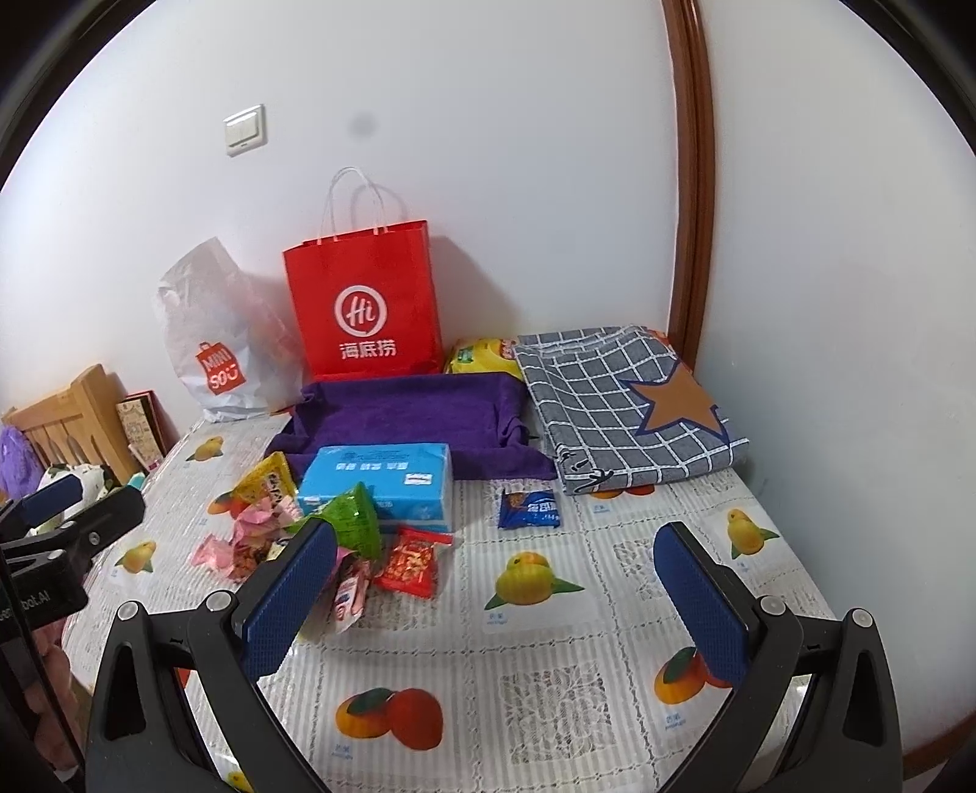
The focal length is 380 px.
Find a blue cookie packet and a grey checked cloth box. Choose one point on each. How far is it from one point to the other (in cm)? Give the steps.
Blue cookie packet: at (534, 507), depth ≈ 37.0 cm
Grey checked cloth box: at (587, 378), depth ≈ 57.2 cm
Gap across the image ≈ 18.3 cm
Depth gap = 57.2 − 37.0 = 20.2 cm
Straight-line distance = √(gap across the image² + depth gap²) = √(18.3² + 20.2²) = 27.3 cm
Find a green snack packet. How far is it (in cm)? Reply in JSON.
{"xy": [351, 513], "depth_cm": 30.9}
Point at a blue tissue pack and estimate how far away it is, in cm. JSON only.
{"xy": [408, 480], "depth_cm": 35.1}
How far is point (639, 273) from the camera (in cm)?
64.1
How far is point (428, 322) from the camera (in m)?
0.550
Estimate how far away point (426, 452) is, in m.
0.388
